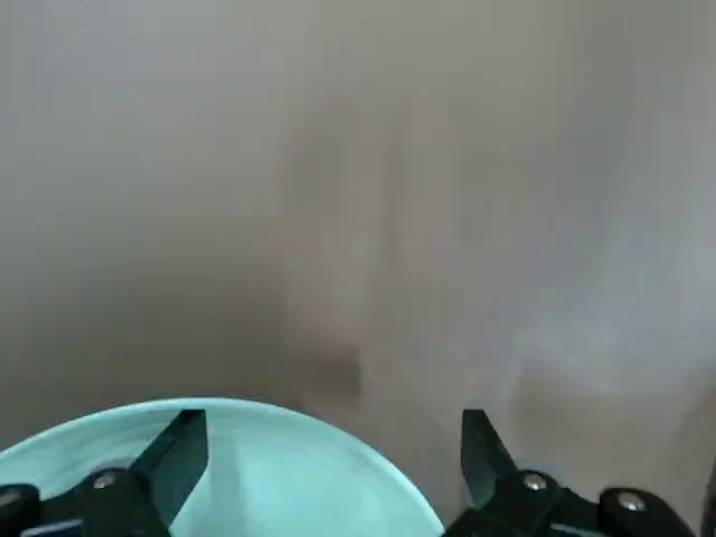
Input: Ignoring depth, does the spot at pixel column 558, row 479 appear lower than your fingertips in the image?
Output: Yes
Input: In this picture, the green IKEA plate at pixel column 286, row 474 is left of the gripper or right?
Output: Left
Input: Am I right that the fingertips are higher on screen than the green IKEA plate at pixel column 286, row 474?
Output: Yes
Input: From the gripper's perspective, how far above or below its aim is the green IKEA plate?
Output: 0.019 m down
